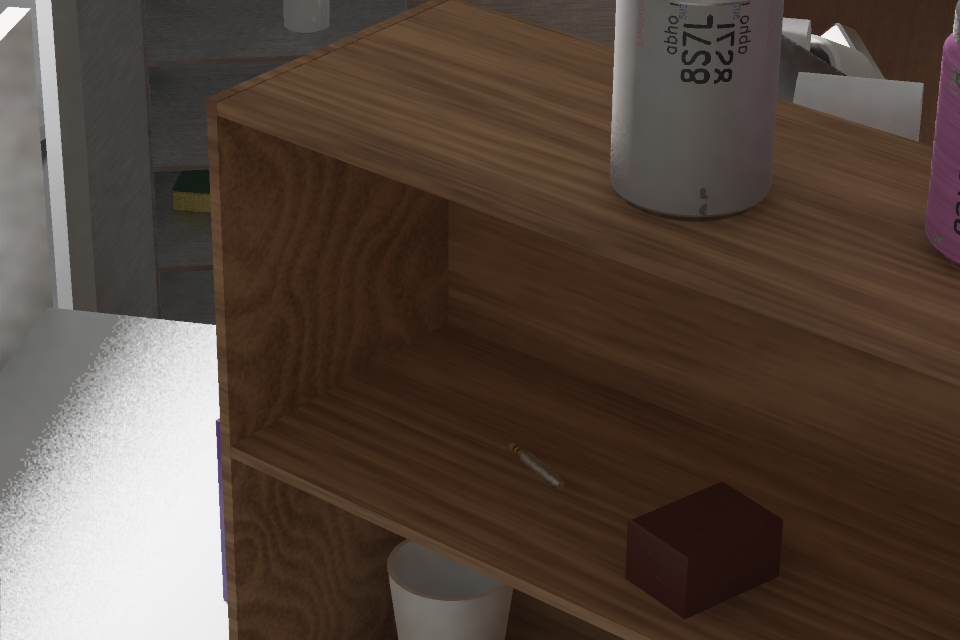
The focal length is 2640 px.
Q: Find out if point 204,428 is farther than 16 ft from the camera
True or false?
A: false
Q: Is it the case that point 597,635 is closer to the camera than the block at pixel 703,549? True or false?
A: false
Q: Looking at this photo, what's the depth of point 873,566?
A: roughly 4.3 ft
